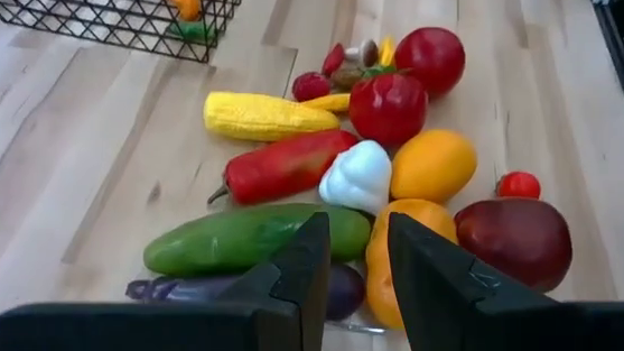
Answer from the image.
- fingertip advance needed to reach the long red pepper located at (275,172): 17.3 centimetres
- fingertip advance needed to reach the green cucumber located at (227,240): 12.2 centimetres
- fingertip advance needed to reach the yellow corn cob located at (245,116): 21.0 centimetres
- the yellow corn cob located at (245,116) side relative to gripper (left/right): left
